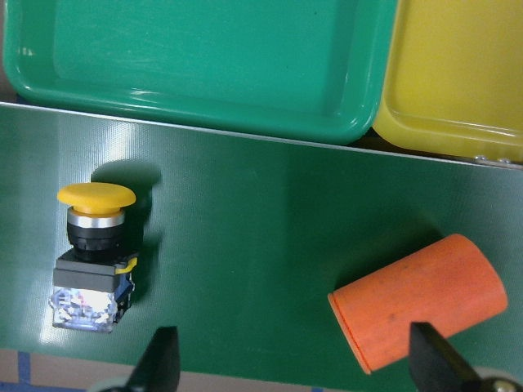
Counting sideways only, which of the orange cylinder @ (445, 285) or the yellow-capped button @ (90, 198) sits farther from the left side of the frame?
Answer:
the orange cylinder
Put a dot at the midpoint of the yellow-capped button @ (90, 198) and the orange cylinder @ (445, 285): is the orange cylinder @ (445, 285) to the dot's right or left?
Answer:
right
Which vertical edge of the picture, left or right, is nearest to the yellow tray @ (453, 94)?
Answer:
right
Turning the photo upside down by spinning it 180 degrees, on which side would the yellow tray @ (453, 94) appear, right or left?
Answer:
left
